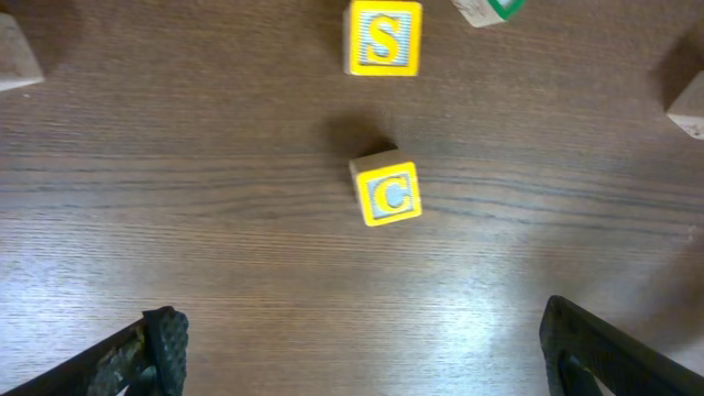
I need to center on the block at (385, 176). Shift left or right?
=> Right, as far as I can tell.
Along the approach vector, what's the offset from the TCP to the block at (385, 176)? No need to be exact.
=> 9 centimetres in the pointing direction.
